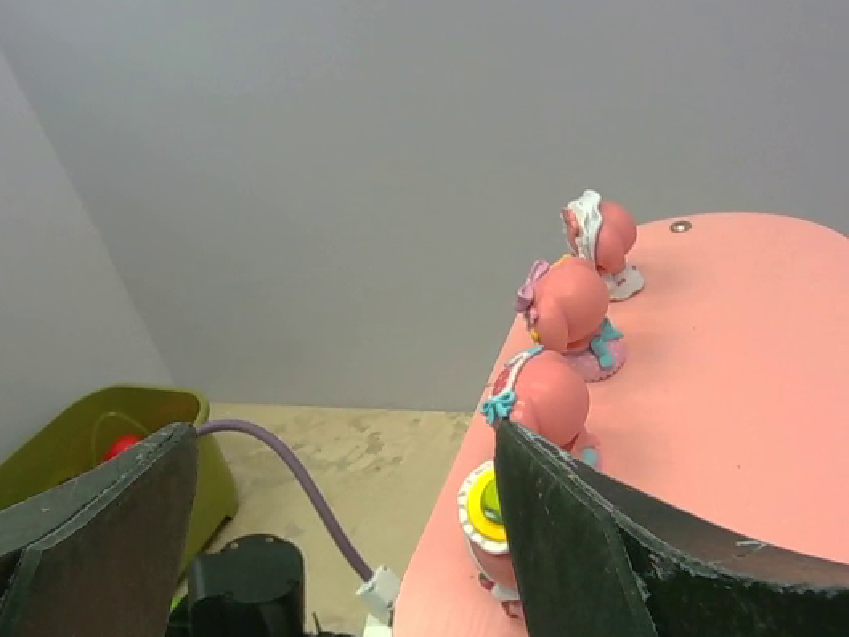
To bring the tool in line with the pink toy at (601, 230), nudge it right.
